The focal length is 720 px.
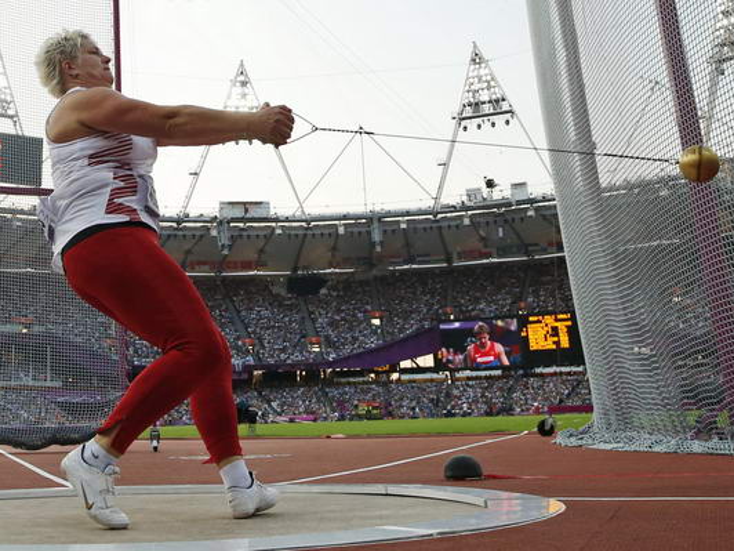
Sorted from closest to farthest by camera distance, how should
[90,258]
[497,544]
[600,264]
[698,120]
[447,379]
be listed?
[497,544] < [90,258] < [698,120] < [600,264] < [447,379]

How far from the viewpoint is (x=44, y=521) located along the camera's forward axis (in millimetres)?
2843

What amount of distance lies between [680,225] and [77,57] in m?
6.28

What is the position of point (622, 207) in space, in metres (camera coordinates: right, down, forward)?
(2.97, -0.79, 8.36)

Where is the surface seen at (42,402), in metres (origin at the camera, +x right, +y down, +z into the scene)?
(-4.53, 1.77, 9.94)

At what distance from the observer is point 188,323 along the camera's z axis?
2606 millimetres

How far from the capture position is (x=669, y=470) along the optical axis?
533 cm

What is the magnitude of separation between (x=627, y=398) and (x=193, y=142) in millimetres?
7928

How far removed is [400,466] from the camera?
7.31 meters

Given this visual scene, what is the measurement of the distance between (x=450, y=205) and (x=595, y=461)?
112 feet

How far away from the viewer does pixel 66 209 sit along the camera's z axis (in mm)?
2696

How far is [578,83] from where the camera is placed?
362 inches

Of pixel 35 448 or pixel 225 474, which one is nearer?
pixel 225 474

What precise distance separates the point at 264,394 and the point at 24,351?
34227 mm

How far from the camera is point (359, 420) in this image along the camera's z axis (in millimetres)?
39435

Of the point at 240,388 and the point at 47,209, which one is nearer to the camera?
the point at 47,209

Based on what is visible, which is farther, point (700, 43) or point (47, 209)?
point (700, 43)

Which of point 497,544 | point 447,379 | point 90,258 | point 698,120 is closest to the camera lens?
point 497,544

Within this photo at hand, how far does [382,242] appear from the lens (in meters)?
42.7

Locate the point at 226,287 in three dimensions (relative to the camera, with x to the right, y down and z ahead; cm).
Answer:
(-912, 81, 4655)

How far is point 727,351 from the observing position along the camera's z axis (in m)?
7.19

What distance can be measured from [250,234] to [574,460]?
34768 mm

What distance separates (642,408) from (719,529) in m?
7.08
